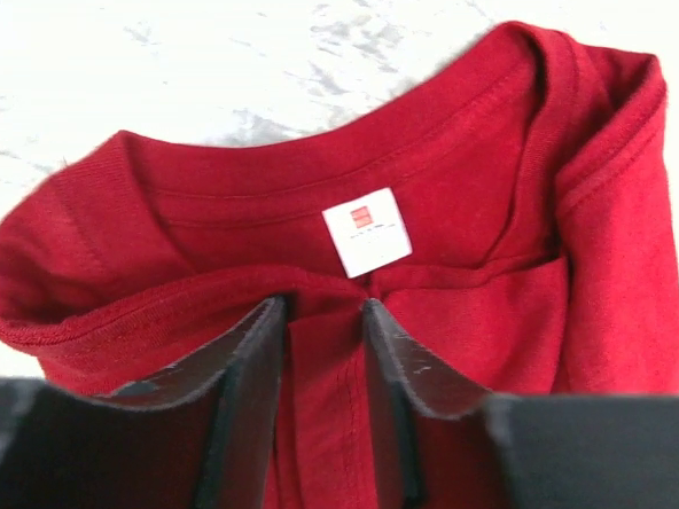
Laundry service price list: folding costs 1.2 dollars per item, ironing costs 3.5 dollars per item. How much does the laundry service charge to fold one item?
Folding costs 1.2 dollars per item.
How far is the surface at (x=82, y=338) from where the picture was taken? (in inches)
5.3 inches
How far off is the white neck label at (x=367, y=230) from the surface at (x=101, y=206)? (in inches)
3.4 inches
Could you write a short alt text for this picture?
A dark two-fingered gripper reaches over a rumpled red garment lying on a pale, mottled surface.
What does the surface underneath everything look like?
It is whitish with irregular, mottled grey patches.
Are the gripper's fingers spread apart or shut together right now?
The gripper is open, with a visible gap between its two fingertips.
